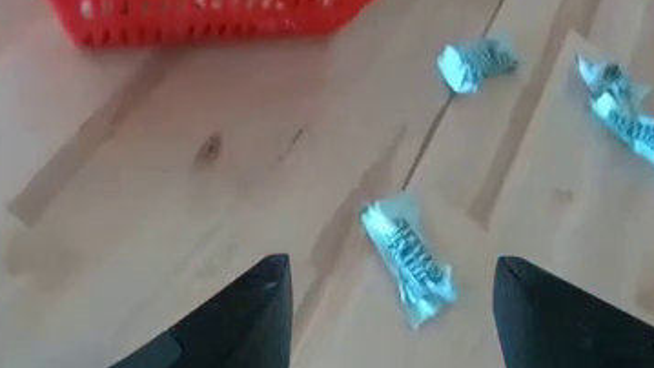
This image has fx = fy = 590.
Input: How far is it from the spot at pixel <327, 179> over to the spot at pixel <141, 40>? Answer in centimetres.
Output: 10.1 centimeters
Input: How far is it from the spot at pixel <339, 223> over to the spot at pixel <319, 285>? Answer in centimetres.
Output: 3.0 centimeters
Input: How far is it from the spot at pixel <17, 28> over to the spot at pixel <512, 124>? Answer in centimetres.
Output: 24.1 centimeters
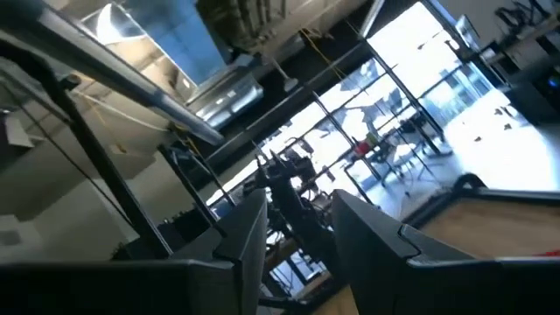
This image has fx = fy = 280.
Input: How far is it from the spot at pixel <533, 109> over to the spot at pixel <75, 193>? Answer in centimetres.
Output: 574.1 centimeters
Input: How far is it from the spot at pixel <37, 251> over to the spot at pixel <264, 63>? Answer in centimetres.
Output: 411.4 centimeters
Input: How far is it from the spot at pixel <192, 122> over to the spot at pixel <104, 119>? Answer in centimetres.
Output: 97.9 centimeters
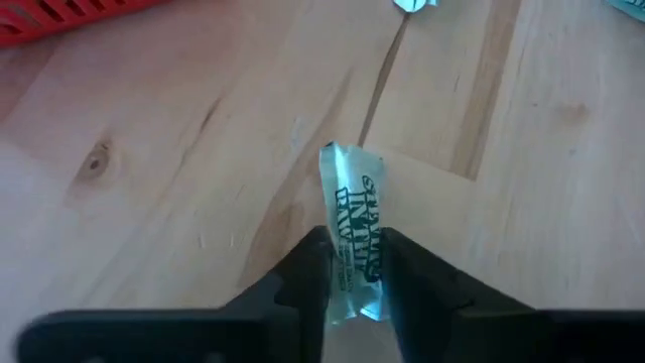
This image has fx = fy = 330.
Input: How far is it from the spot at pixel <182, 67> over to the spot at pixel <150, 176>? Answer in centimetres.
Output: 4.1 centimeters
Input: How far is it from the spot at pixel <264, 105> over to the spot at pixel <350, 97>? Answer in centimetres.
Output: 3.1 centimeters
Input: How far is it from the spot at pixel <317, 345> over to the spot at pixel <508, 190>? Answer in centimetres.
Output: 8.5 centimeters
